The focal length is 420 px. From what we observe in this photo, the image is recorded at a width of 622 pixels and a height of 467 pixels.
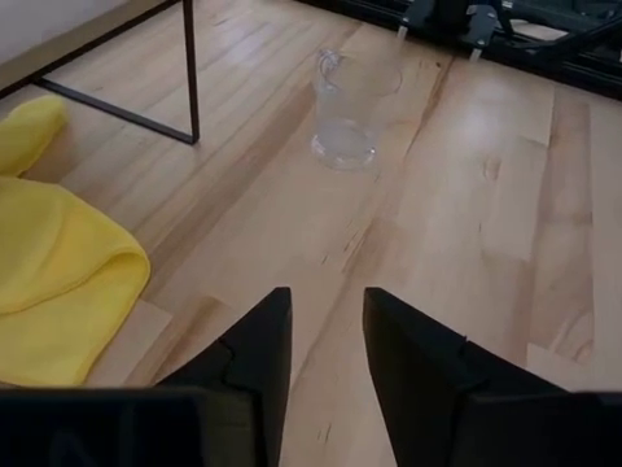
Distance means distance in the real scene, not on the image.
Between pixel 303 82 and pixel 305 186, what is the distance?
18.0cm

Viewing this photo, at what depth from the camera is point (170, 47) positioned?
511mm

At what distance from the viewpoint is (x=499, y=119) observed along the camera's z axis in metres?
0.503

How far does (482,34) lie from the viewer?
59.6 centimetres

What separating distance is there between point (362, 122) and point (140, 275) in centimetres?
28.8

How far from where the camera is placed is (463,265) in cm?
34.9

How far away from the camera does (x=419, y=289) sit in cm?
32.5

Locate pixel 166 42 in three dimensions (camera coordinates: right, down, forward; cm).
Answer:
(-18.1, -23.9, 51.7)

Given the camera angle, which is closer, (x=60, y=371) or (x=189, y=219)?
(x=60, y=371)

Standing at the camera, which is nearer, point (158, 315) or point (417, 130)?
point (158, 315)

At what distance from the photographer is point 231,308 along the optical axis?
28.9 cm

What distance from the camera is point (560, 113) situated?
533mm

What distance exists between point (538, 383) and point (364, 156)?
1.232ft

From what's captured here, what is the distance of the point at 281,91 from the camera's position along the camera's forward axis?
0.479 m

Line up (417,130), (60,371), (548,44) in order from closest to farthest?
1. (60,371)
2. (417,130)
3. (548,44)

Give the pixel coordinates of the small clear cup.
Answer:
(345,118)

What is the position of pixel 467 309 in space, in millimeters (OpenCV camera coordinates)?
(117, 57, 320)

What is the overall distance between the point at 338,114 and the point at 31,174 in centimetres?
30.3
